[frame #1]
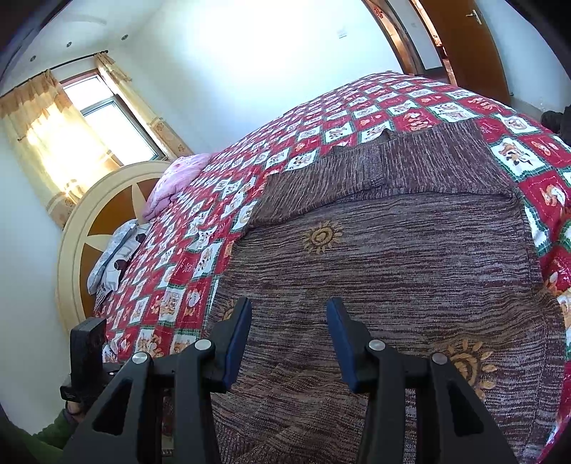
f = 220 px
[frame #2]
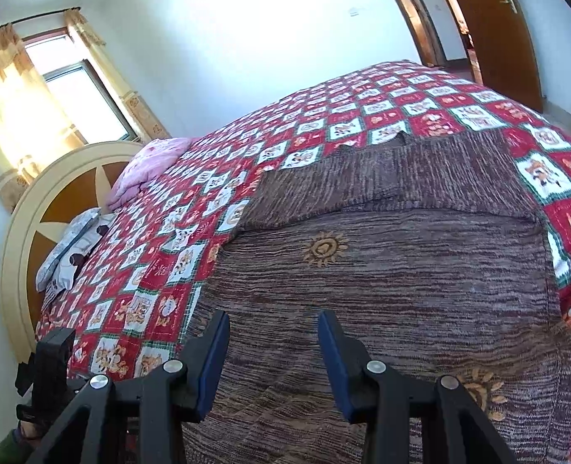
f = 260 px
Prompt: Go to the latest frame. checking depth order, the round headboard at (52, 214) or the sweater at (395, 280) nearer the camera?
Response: the sweater

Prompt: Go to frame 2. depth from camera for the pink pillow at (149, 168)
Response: 51.1in

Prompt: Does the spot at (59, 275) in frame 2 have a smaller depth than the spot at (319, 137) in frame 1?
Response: no

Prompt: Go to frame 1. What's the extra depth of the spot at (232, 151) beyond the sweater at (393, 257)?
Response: 42.4in

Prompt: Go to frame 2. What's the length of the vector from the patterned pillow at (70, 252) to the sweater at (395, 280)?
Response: 47.4in

